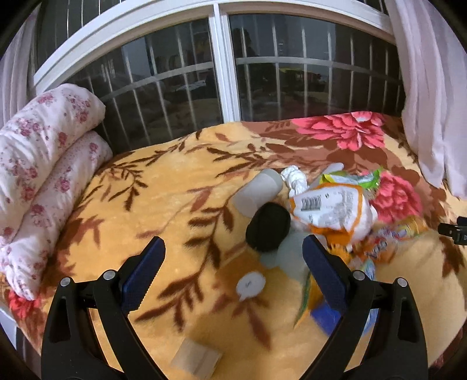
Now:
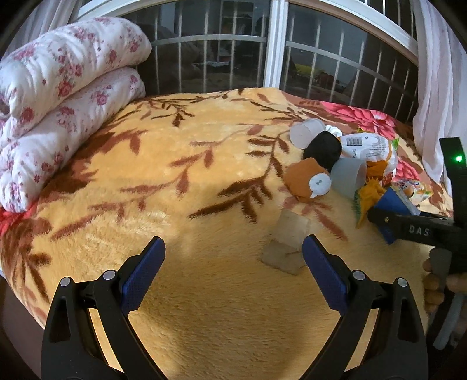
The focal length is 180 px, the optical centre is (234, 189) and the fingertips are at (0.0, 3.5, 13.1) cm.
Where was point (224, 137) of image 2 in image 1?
[167, 220]
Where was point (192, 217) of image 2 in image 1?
[137, 321]
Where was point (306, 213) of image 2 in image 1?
[237, 313]
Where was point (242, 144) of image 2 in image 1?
[183, 230]
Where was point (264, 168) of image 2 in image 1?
[200, 262]
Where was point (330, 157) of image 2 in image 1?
[275, 236]
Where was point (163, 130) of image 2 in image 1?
[116, 218]
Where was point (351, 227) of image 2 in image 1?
[286, 328]
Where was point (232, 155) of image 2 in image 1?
[171, 248]
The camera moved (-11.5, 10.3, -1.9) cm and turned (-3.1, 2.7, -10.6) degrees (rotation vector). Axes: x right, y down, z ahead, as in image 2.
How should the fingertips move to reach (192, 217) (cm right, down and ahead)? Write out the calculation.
Match in image 1: (137, 321)
Lens distortion: too large to triangulate
Depth ~ 17.3 cm
Right of the camera ~ -4.2 cm
Down from the camera ~ 2.8 cm
From the fingertips = (right, down, depth) - fingertips = (-4.2, 2.8, 17.3) - (0.0, 3.5, 13.1) = (-4.2, -0.7, 4.2) cm
Between the fingers? no
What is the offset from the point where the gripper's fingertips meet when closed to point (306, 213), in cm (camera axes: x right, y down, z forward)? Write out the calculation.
Match in image 1: (237, 313)
Lens distortion: too large to triangulate
Depth ~ 19.5 cm
Right of the camera ~ 8.3 cm
Down from the camera ~ 2.7 cm
From the fingertips = (right, down, depth) - fingertips = (8.3, 2.7, 19.5) - (0.0, 3.5, 13.1) = (8.3, -0.8, 6.4) cm
Between the fingers? no
